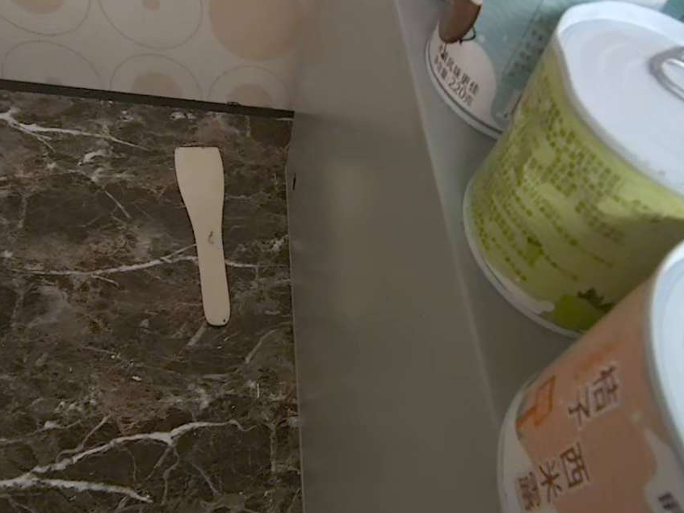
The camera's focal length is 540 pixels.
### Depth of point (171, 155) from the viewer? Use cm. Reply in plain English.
From the lens, point (171, 155) is about 62.6 centimeters away.

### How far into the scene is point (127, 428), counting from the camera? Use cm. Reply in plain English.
Point (127, 428) appears at a camera distance of 46.2 centimeters.

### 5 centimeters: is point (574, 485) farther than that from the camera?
Yes

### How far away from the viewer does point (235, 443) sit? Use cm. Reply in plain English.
The range from the camera to point (235, 443) is 47.2 centimeters.

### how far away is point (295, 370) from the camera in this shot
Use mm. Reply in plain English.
From the viewpoint of this photo, point (295, 370) is 517 millimeters away.

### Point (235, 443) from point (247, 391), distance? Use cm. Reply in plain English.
Between point (235, 443) and point (247, 391), the distance is 4.4 centimeters.

